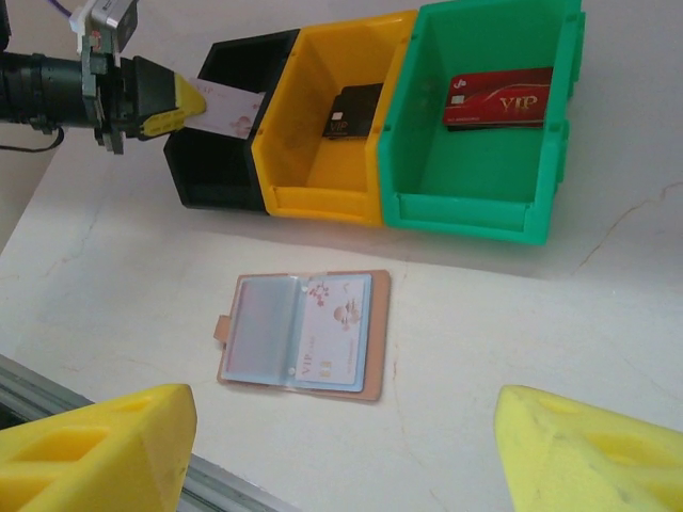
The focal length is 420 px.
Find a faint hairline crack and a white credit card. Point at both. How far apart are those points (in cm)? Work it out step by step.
Faint hairline crack: pixel (660, 197), depth ≈ 28.7 cm
White credit card: pixel (233, 107), depth ≈ 42.2 cm
Difference across the image ≈ 34.7 cm
Depth difference = 42.2 - 28.7 = 13.5 cm
Straight-line distance = √(difference across the image² + depth difference²) = √(34.7² + 13.5²) = 37.2 cm
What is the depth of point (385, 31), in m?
0.371
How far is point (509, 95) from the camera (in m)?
0.349
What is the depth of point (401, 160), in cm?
32.7
